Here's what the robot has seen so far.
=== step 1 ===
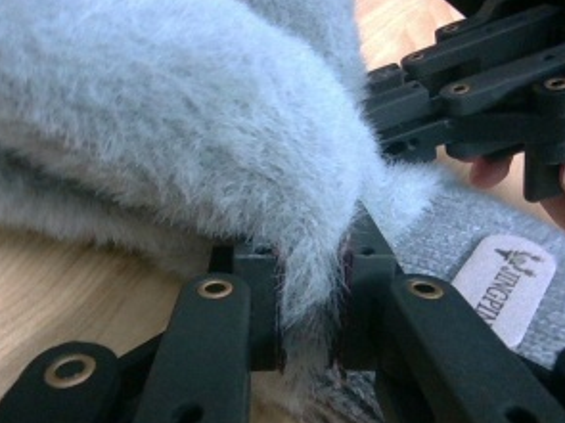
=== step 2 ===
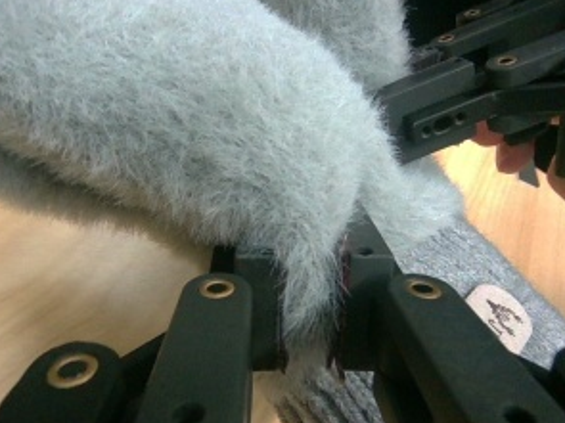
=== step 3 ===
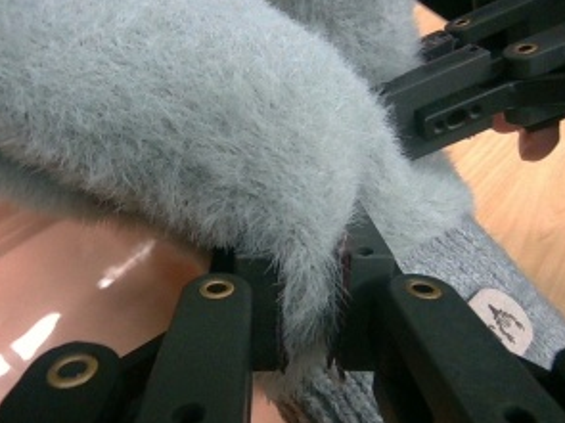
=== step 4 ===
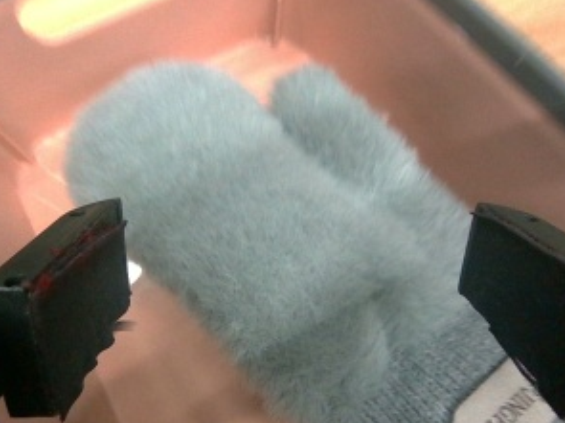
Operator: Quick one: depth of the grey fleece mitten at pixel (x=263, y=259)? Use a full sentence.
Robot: The range from the camera to the grey fleece mitten at pixel (x=263, y=259) is 5.1 inches.
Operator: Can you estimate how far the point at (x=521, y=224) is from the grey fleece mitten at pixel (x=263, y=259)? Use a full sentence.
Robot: The distance of the grey fleece mitten at pixel (x=263, y=259) from the point at (x=521, y=224) is about 2.8 inches.
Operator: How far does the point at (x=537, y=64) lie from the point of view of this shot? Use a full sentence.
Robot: The z-distance from the camera to the point at (x=537, y=64) is 5.5 inches.
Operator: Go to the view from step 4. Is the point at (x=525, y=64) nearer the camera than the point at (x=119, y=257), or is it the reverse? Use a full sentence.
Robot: Out of the point at (x=525, y=64) and the point at (x=119, y=257), closest to the camera is the point at (x=119, y=257).
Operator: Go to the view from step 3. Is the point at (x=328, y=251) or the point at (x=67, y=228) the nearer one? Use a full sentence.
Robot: Checking the point at (x=328, y=251) against the point at (x=67, y=228), the one with less depth is the point at (x=328, y=251).
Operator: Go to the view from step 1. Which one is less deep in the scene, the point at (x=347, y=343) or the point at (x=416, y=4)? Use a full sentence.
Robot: Between the point at (x=347, y=343) and the point at (x=416, y=4), the one more in the foreground is the point at (x=347, y=343).
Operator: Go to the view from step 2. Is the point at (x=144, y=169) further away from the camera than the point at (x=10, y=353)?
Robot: no
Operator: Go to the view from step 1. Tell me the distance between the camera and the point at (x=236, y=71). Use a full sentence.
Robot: The distance from the camera to the point at (x=236, y=71) is 3.3 inches.
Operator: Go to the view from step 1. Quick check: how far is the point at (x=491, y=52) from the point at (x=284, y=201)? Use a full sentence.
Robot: The distance separating the point at (x=491, y=52) and the point at (x=284, y=201) is roughly 4.2 inches.
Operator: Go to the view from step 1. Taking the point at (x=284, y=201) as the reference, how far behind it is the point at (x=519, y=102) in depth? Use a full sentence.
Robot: The front-to-back separation from the point at (x=284, y=201) back to the point at (x=519, y=102) is 1.5 inches.
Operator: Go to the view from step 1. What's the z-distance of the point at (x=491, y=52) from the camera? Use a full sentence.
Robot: Judging by eye, the point at (x=491, y=52) is 5.7 inches from the camera.
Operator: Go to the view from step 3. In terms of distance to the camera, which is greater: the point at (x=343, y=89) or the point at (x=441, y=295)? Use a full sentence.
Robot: For the point at (x=343, y=89) versus the point at (x=441, y=295), the deeper object is the point at (x=343, y=89).
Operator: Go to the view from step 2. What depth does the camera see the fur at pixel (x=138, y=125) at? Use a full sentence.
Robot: The distance between the camera and the fur at pixel (x=138, y=125) comes out to 3.1 inches.
